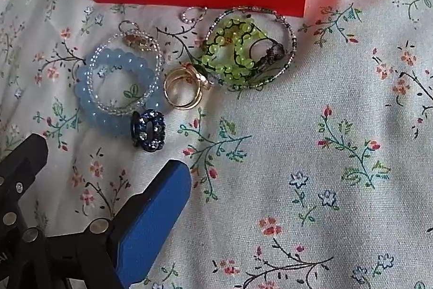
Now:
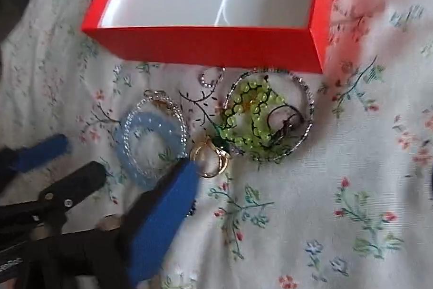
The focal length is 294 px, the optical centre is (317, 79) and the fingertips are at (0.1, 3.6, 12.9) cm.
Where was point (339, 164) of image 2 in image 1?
[322, 91]
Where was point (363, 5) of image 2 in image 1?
out of view
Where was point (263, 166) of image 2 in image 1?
[243, 95]
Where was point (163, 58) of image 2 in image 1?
out of view
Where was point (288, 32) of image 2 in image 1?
out of view
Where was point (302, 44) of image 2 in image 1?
out of view
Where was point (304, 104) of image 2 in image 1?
[286, 39]
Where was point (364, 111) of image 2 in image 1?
[345, 42]
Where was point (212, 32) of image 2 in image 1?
out of view
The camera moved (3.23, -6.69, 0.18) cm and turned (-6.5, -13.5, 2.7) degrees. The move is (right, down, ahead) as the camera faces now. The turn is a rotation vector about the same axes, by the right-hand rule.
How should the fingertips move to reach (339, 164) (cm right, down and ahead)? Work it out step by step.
Match in image 1: (322, 91)
Lens distortion: small
Without the rotation = (322, 91) rotated by (6.5, 13.5, -2.7) degrees = (393, 55)
Disparity in y = 55 − 164 = -109 px
Pixels from centre = 55 − 79 = -24 px
Depth = (focal length × move down − pixels from centre × move ahead) / disparity = (294 × (-6.69) − (-24) × 0.18) / (-109) = (-1966.86 − (-4.32)) / (-109) = -1962.54 / (-109) = 18.0 cm
Right of the camera ≈ 1.4 cm
Down from the camera ≈ 5.4 cm
Offset = (right, down, depth) − fingertips = (1.4, 5.4, 18.0) − (0.1, 3.6, 12.9) = (1.3, 1.8, 5.1) cm
Between the fingers? no
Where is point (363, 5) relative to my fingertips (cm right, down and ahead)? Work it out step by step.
Match in image 1: out of view, so can't triangulate
Depth ≈ 21.5 cm
Right of the camera ≈ 3.4 cm
Down from the camera ≈ -5.6 cm
Offset = (right, down, depth) − fingertips = (3.4, -5.6, 21.5) − (0.1, 3.6, 12.9) = (3.3, -9.2, 8.6) cm
Between the fingers? no
